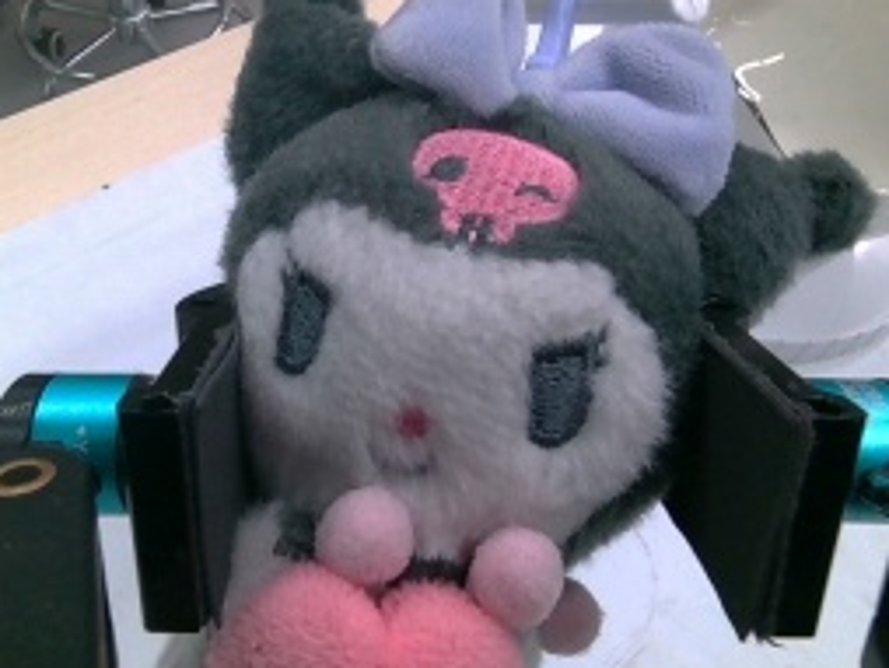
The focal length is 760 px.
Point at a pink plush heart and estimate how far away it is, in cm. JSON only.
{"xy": [323, 655], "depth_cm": 6.8}
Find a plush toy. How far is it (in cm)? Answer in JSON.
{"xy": [498, 222], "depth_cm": 7.7}
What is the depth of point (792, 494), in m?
0.069
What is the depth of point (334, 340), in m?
0.078
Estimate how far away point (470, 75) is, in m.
0.085
